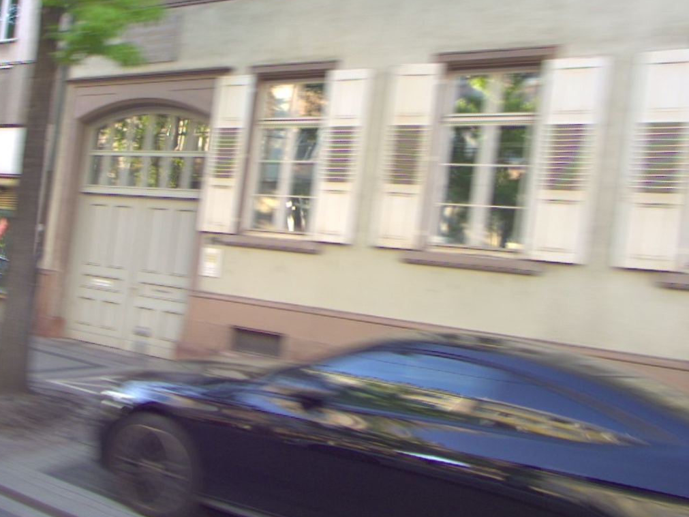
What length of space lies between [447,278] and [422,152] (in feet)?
5.32

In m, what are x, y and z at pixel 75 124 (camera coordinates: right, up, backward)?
(-4.88, 2.36, -11.73)

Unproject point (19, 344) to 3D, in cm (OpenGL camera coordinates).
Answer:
(-313, -79, -608)

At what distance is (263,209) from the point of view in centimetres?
1089

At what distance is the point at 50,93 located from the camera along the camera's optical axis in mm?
6227

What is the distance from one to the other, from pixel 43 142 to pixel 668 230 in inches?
262

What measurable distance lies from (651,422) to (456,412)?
179cm

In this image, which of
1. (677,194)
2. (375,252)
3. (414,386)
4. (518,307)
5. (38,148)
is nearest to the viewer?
(414,386)

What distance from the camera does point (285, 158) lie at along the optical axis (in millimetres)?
10206

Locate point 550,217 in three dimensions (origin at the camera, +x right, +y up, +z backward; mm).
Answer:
(2380, 450, -8479)

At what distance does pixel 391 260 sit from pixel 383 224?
484 mm

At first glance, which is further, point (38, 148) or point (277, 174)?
point (277, 174)

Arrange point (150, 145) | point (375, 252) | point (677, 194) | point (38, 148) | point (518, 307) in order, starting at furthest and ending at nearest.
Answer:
point (150, 145) > point (375, 252) > point (518, 307) > point (677, 194) > point (38, 148)

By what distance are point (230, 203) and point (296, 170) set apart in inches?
44.7

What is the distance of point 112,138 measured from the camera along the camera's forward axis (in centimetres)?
1181

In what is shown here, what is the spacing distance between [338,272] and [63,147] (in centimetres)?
597

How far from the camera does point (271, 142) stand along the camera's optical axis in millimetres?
10942

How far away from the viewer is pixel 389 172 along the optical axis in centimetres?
924

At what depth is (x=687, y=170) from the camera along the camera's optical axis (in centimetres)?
801

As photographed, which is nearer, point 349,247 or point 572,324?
point 572,324

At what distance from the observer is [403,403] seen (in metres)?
5.37

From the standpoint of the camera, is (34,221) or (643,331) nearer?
(34,221)

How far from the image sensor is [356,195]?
9445 millimetres
